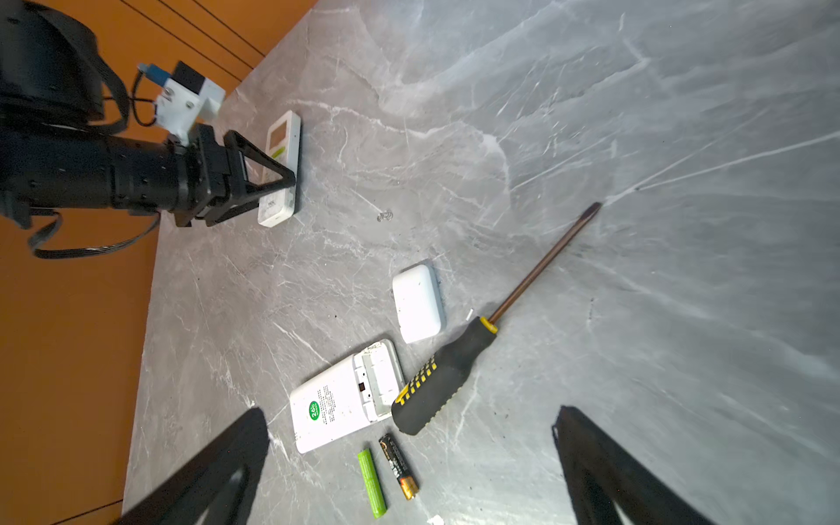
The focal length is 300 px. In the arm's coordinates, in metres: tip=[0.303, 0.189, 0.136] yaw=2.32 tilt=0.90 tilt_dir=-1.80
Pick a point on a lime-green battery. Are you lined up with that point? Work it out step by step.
Lime-green battery: at (371, 483)
Spot straight below the gripper: (516, 376)
Gap right in the picture ≈ -0.116 m
Gap up in the picture ≈ -0.081 m
Picture right, in the arm's axes = (cos(yaw), sin(yaw)) = (cos(2.32), sin(2.32)) = (-0.681, 0.732)
Picture up, in the arm's axes = (-sin(yaw), cos(yaw)) = (-0.732, -0.681)
Move = gap right × picture right + gap up × picture up = -0.116 × (-0.681, 0.732) + (-0.081) × (-0.732, -0.681) = (0.138, -0.030) m
New position = tip + move = (0.303, 0.189) + (0.138, -0.030) = (0.441, 0.159) m
Length of the move = √(0.138² + (-0.030)²) = 0.141 m
Lined up (within 0.02 m)? 0.141 ≥ 0.02, so no
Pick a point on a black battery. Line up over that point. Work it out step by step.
Black battery: at (397, 465)
Spot straight below the gripper: (516, 376)
Gap right in the picture ≈ -0.090 m
Gap up in the picture ≈ -0.063 m
Picture right, in the arm's axes = (cos(yaw), sin(yaw)) = (cos(2.32), sin(2.32)) = (-0.681, 0.732)
Picture up, in the arm's axes = (-sin(yaw), cos(yaw)) = (-0.732, -0.681)
Move = gap right × picture right + gap up × picture up = -0.090 × (-0.681, 0.732) + (-0.063) × (-0.732, -0.681) = (0.107, -0.023) m
New position = tip + move = (0.303, 0.189) + (0.107, -0.023) = (0.410, 0.166) m
Length of the move = √(0.107² + (-0.023)²) = 0.109 m
Lined up already (within 0.02 m)? 0.109 ≥ 0.02, so no
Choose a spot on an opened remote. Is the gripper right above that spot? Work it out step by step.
Opened remote: at (337, 405)
Spot straight below the gripper: (516, 376)
Gap right in the picture ≈ -0.146 m
Gap up in the picture ≈ -0.029 m
Picture right, in the arm's axes = (cos(yaw), sin(yaw)) = (cos(2.32), sin(2.32)) = (-0.681, 0.732)
Picture up, in the arm's axes = (-sin(yaw), cos(yaw)) = (-0.732, -0.681)
Move = gap right × picture right + gap up × picture up = -0.146 × (-0.681, 0.732) + (-0.029) × (-0.732, -0.681) = (0.121, -0.087) m
New position = tip + move = (0.303, 0.189) + (0.121, -0.087) = (0.424, 0.102) m
Length of the move = √(0.121² + (-0.087)²) = 0.149 m
Lined up (within 0.02 m)? 0.149 ≥ 0.02, so no
